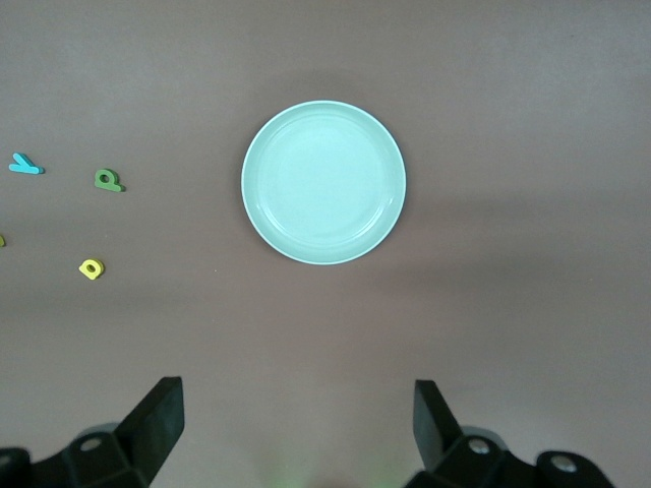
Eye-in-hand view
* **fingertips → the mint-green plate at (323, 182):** 0.36 meters
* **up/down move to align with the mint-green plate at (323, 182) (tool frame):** 0.10 meters up
